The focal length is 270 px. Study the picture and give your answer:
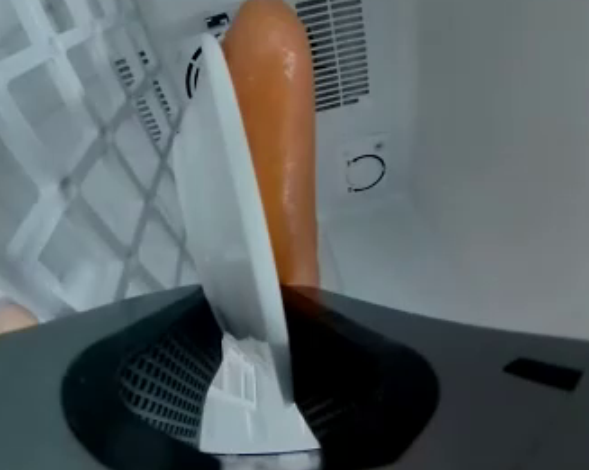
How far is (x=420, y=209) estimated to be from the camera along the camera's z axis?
0.269 m

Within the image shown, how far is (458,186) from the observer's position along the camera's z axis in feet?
0.637

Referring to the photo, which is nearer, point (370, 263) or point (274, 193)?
point (274, 193)

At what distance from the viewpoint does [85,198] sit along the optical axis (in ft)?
0.743

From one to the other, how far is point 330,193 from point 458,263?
133 mm

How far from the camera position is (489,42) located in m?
0.107

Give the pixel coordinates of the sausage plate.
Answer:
(227, 227)

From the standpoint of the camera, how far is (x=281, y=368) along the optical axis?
90 millimetres

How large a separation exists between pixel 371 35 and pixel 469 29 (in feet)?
0.235

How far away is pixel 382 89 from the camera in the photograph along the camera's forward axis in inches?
7.78

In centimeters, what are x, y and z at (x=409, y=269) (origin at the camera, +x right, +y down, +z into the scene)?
(10.6, 3.4, 25.9)

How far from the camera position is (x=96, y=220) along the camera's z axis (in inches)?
9.90

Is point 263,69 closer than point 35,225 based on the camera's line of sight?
Yes

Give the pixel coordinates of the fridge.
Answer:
(528,45)

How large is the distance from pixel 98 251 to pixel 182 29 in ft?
0.905

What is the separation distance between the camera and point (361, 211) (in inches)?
11.69

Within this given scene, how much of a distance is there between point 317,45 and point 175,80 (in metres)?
0.107

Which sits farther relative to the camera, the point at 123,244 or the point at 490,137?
the point at 123,244

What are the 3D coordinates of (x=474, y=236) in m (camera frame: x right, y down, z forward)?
(0.130, 0.007, 0.191)
